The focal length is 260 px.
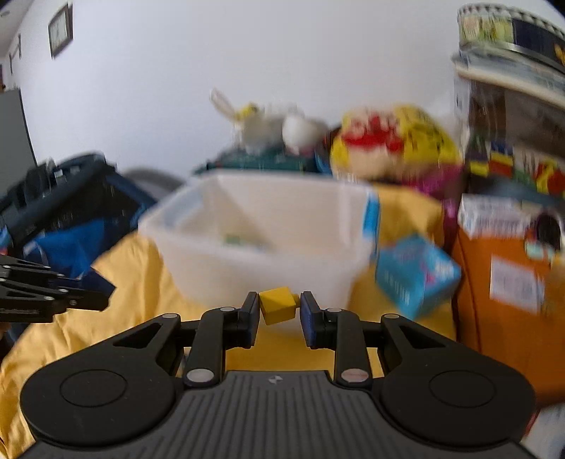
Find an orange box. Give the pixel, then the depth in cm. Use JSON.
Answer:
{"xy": [501, 311], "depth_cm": 19.0}

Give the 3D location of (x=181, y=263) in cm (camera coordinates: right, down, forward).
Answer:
(-12.3, 3.2, 31.0)

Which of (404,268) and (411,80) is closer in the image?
(404,268)

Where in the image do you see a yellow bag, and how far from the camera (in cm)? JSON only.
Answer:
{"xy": [396, 141], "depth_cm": 39.6}

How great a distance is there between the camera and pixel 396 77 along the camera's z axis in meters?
0.516

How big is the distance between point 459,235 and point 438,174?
116mm

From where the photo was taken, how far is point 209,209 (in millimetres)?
419

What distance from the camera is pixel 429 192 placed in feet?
1.445

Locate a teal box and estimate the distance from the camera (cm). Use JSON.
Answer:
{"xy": [417, 275], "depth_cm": 29.9}

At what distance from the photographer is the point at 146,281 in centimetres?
39.1

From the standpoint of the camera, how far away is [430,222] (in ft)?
1.117

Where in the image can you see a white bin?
(261, 247)

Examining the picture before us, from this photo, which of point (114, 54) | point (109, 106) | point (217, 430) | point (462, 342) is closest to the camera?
point (217, 430)

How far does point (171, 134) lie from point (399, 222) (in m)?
0.841

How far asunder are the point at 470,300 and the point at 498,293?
7.2cm

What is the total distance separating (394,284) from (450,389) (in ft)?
1.008

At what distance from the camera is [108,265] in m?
0.435

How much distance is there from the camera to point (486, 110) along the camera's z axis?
0.289 m

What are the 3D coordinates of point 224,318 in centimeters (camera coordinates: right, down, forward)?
(-2.1, 3.0, 9.3)

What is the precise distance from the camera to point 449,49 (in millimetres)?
412

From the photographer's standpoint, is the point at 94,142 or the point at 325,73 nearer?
the point at 325,73

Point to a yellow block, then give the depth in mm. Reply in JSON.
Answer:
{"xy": [278, 304], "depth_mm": 130}
